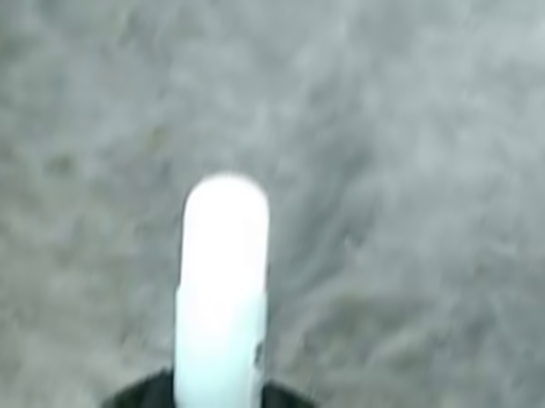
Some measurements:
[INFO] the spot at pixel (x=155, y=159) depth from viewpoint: 14 centimetres
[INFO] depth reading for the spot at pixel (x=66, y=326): 14 centimetres
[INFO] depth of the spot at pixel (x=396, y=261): 14 centimetres
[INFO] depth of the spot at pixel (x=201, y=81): 14 centimetres
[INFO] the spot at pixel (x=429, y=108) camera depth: 14 centimetres
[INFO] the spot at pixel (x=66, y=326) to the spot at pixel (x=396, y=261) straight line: 6 centimetres
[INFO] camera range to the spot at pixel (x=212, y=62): 14 centimetres
